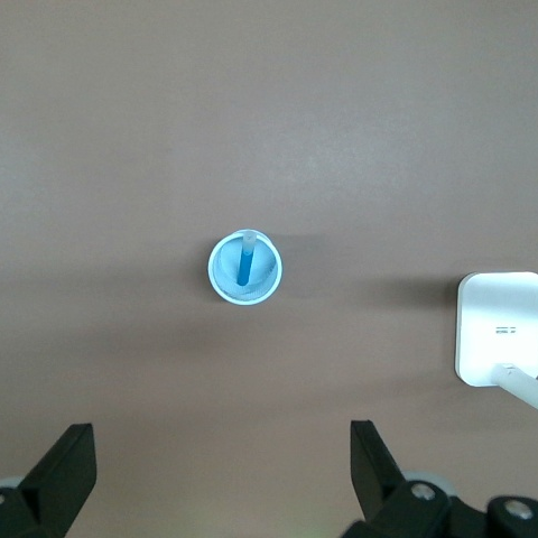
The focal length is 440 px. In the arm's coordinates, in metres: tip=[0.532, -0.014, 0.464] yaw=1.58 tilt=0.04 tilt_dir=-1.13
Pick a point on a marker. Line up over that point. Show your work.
Marker: at (246, 261)
Where the gripper would land: (252, 270)
Gap right in the image ≈ -0.009 m
Gap up in the image ≈ 0.015 m
Image right, in the arm's axes = (cos(yaw), sin(yaw)) = (cos(1.58), sin(1.58)) = (-0.009, 1.000)
Image up, in the arm's axes = (-sin(yaw), cos(yaw)) = (-1.000, -0.009)
Move = gap right * image right + gap up * image up = -0.009 * (-0.009, 1.000) + 0.015 * (-1.000, -0.009) = (-0.015, -0.009) m
Goal = tip + move = (0.532, -0.014) + (-0.015, -0.009) = (0.517, -0.023) m
Length of the move = sqrt((-0.015)^2 + (-0.009)^2) = 0.017 m
Lined up before the move (within 0.02 m)? 0.017 < 0.02, so yes
